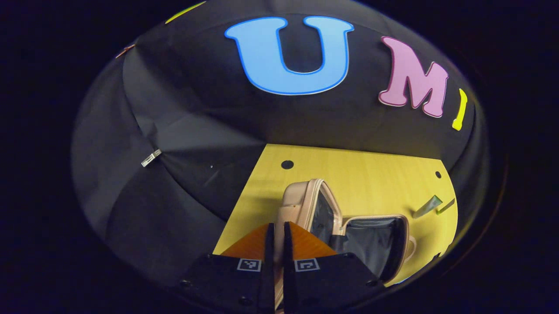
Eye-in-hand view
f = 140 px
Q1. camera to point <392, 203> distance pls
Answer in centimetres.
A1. About 36.7 centimetres from the camera.

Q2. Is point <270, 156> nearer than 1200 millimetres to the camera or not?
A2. yes

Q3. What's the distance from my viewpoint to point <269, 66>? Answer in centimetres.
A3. That's 29.9 centimetres.

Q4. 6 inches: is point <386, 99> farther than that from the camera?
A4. yes

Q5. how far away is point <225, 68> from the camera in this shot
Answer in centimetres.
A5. It's roughly 31.6 centimetres from the lens.

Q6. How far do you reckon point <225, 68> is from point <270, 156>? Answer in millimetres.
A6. About 459 millimetres, straight-line.

